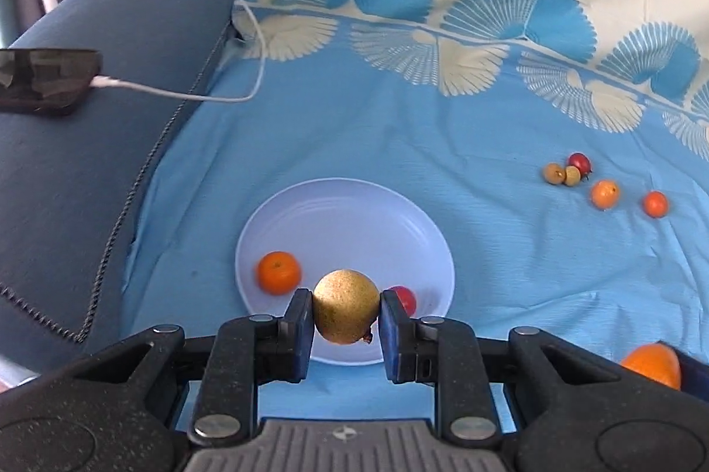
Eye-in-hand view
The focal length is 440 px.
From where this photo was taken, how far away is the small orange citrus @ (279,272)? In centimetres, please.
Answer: 35.0 centimetres
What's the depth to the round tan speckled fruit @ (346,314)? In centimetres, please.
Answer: 12.9 centimetres
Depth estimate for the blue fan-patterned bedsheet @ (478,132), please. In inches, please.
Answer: 21.6 inches
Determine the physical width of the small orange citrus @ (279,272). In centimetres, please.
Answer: 3.9 centimetres
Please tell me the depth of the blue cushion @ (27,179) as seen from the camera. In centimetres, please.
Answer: 24.6 centimetres
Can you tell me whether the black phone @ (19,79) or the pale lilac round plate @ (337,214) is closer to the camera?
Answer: the black phone
